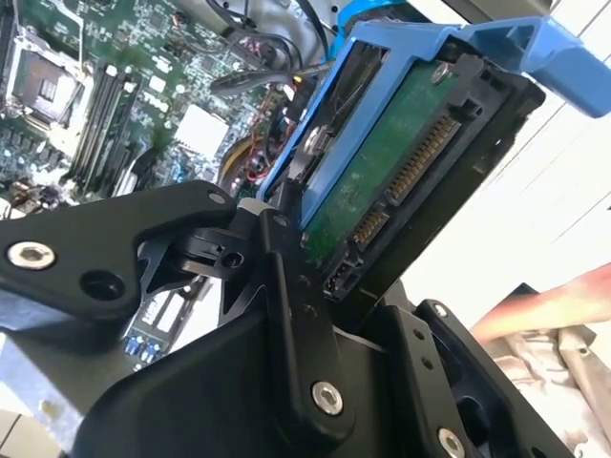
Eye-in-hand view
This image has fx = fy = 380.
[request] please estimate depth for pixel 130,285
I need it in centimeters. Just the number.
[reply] 6.8
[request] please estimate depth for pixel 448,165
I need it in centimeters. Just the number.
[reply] 9.2
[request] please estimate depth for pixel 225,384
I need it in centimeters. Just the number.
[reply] 6.5
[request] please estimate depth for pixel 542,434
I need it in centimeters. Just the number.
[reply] 8.6
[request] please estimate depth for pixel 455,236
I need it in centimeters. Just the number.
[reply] 46.5
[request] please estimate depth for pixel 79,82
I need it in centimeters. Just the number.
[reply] 38.5
